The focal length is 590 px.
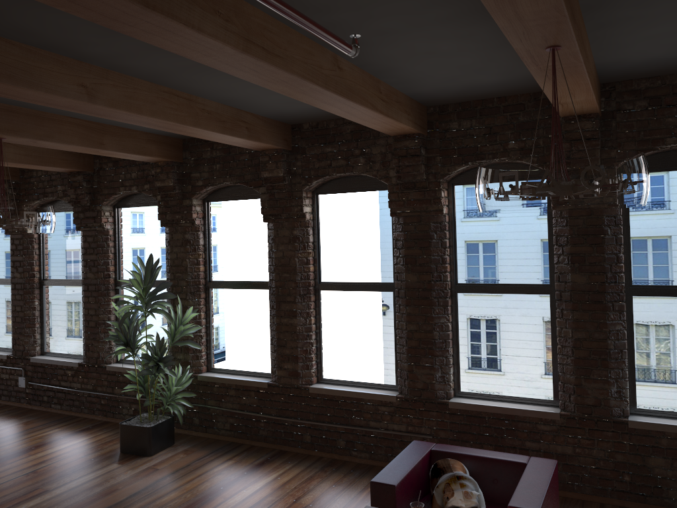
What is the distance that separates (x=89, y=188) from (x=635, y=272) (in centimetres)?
618

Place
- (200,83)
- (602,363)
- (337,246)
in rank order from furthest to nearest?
(337,246)
(602,363)
(200,83)

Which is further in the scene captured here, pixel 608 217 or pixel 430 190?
pixel 430 190

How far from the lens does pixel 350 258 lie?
6017mm

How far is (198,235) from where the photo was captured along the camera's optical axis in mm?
6774

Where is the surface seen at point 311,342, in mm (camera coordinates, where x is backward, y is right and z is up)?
(-6082, -285, -1205)

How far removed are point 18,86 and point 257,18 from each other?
1.51m

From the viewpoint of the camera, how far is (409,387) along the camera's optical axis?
18.1 feet

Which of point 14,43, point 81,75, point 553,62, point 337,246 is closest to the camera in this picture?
point 553,62

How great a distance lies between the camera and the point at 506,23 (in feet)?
8.47

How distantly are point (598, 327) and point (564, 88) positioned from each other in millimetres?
2096

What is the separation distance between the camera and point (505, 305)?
5.28 meters

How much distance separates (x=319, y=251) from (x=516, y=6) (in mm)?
4059

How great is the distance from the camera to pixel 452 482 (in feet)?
12.4

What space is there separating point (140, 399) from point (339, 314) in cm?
285

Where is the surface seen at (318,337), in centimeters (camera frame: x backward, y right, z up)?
(-614, -21, -115)

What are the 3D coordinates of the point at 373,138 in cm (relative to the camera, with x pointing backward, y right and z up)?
(-565, 34, 85)

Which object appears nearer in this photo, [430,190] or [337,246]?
[430,190]

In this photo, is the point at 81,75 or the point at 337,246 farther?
the point at 337,246

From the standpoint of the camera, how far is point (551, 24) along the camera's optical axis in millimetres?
2613

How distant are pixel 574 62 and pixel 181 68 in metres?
2.50

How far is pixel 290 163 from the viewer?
6.06m

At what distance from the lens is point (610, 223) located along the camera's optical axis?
4765 millimetres
